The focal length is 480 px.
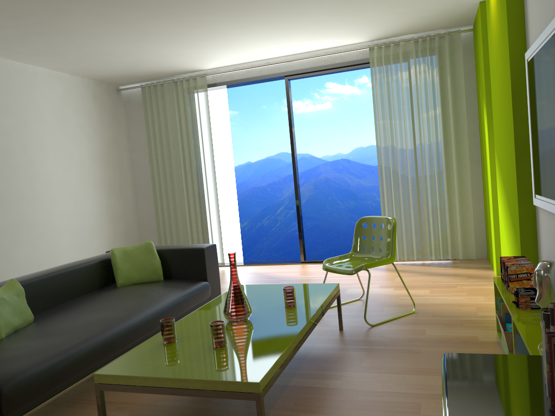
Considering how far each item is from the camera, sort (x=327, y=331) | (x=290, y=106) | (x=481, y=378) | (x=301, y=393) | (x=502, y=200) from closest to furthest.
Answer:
(x=481, y=378)
(x=301, y=393)
(x=327, y=331)
(x=502, y=200)
(x=290, y=106)

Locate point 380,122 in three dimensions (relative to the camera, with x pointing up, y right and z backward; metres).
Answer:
(1.01, 1.21, -5.67)

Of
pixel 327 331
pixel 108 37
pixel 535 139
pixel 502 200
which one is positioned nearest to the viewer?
pixel 535 139

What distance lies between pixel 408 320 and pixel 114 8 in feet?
11.1

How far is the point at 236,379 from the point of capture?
6.47 ft

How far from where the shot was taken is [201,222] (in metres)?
6.55

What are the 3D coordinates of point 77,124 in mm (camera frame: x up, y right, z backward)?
(1028, -2475, -5939)

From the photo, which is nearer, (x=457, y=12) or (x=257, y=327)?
(x=257, y=327)

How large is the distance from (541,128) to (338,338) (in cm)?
184

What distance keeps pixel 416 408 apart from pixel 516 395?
4.06 ft

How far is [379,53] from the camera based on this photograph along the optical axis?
5.62m

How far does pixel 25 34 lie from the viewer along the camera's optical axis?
431 cm

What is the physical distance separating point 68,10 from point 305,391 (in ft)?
11.1

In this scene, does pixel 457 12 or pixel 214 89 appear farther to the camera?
pixel 214 89

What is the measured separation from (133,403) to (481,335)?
2.21 meters

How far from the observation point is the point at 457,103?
5393 mm

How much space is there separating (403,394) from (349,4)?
3335 millimetres

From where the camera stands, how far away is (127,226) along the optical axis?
266 inches

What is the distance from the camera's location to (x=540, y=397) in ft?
3.75

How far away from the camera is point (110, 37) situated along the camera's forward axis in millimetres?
4614

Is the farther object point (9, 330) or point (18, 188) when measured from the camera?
point (18, 188)

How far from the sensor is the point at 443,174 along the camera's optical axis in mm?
5528

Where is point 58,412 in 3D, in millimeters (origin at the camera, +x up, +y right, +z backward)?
(-1107, -1186, -2600)
